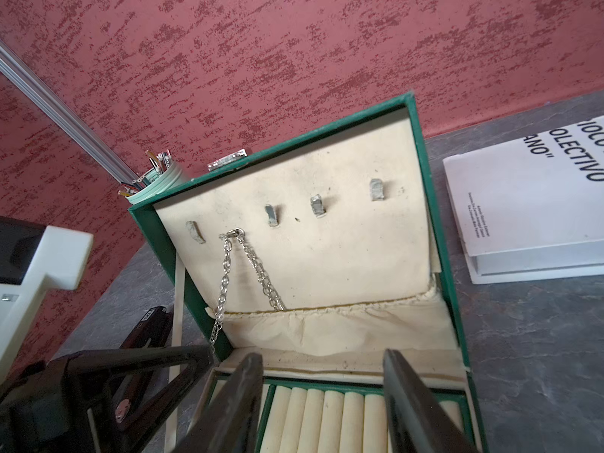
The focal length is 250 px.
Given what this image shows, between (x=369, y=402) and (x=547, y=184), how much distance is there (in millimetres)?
253

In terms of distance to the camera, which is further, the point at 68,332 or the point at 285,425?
the point at 68,332

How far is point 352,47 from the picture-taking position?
406 mm

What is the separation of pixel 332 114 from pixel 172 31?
1.035ft

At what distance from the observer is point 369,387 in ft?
0.616

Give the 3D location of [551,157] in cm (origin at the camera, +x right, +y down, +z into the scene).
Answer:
(26.6, -6.9, 24.9)

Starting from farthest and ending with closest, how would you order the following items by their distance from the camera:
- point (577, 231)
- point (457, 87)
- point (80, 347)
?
point (80, 347) → point (457, 87) → point (577, 231)

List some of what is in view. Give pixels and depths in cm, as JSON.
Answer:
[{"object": "gathered pocket", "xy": [334, 325], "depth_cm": 20.3}]

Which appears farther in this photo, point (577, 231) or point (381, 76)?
point (381, 76)

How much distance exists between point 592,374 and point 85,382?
1.070 ft

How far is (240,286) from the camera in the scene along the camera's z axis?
24.2 cm

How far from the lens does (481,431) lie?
143mm

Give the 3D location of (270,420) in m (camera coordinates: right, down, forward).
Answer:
(-0.024, 0.144, 0.207)

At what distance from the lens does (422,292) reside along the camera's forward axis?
0.173 m

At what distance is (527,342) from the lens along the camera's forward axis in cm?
20.0

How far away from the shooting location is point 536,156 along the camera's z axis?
259 millimetres

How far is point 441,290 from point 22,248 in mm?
243

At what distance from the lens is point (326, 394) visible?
0.199m
